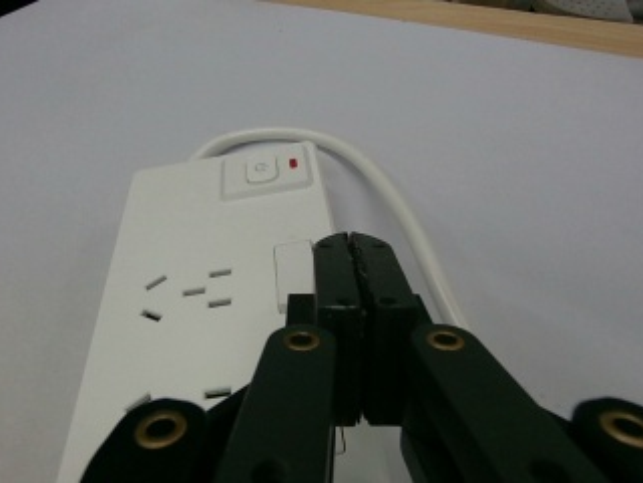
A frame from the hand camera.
Comparing how far the red light at pixel 294,162 and the white plug at pixel 294,272 are from the camera, the farther is the red light.
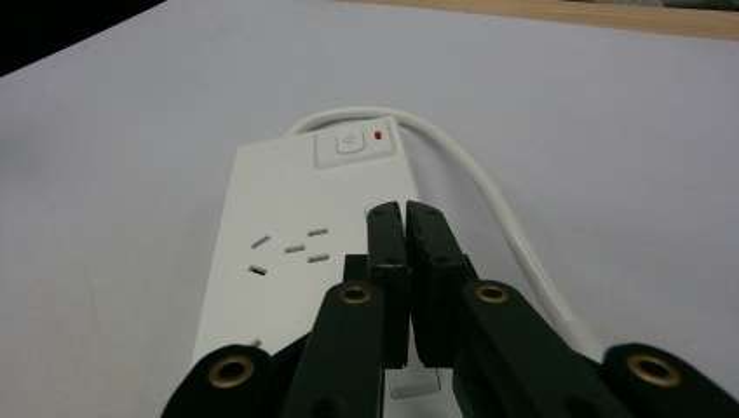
Comparing how far the red light at pixel 377,136 and the strip at pixel 288,227 are from the camera, the farther is the red light.
